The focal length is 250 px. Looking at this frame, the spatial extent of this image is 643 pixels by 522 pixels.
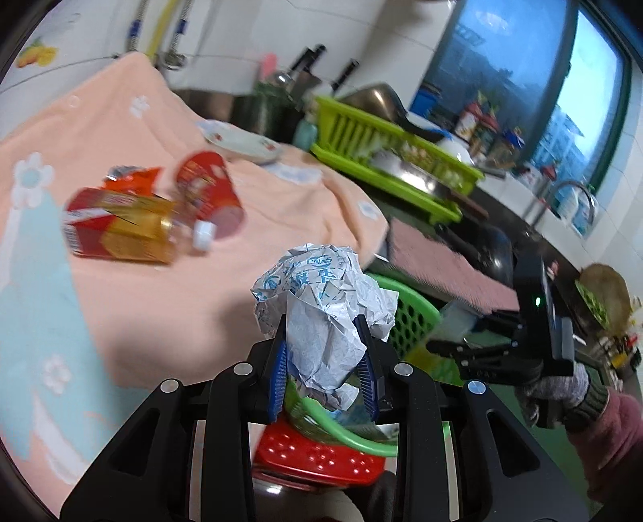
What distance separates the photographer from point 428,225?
54.6cm

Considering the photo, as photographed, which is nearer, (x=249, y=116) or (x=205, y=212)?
(x=205, y=212)

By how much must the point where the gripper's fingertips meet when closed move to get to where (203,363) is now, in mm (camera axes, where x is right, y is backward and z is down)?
(-97, -42, 50)

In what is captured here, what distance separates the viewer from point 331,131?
48.5 cm

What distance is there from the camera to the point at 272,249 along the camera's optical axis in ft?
0.98

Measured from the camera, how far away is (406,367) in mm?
77

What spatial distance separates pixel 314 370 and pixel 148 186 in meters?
0.29

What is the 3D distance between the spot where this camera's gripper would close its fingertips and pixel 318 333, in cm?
3.6

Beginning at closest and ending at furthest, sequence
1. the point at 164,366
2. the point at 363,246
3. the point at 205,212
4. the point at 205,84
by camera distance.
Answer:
the point at 164,366 < the point at 205,212 < the point at 363,246 < the point at 205,84

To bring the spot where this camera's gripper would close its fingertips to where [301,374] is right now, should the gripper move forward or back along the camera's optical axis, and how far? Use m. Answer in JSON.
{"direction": "back", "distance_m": 0.029}

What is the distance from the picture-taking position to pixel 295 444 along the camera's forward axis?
1.193ft

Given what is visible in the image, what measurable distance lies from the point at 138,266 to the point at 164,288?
45mm

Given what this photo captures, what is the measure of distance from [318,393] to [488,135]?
3.123 ft

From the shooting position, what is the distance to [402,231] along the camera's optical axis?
18.22 inches

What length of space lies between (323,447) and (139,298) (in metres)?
0.41

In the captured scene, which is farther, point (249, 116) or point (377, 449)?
point (249, 116)

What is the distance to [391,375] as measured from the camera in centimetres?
7.4

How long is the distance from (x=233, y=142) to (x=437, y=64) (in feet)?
2.31

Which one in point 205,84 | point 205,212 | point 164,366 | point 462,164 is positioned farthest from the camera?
point 205,84

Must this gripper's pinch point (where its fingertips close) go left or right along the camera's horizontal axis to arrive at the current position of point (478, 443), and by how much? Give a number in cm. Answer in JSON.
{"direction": "right", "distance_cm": 4.1}

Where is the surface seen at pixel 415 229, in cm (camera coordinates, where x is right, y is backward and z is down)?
(19.2, -49.2, -6.3)

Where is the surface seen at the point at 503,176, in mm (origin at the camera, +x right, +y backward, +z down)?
(403, -424, -187)

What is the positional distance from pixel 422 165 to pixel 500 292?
329 millimetres

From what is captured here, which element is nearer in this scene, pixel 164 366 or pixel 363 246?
pixel 164 366

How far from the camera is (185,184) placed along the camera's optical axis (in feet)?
0.84

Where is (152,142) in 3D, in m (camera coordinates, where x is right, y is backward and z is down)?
(-0.305, -0.329, -0.210)

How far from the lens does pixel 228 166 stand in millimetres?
421
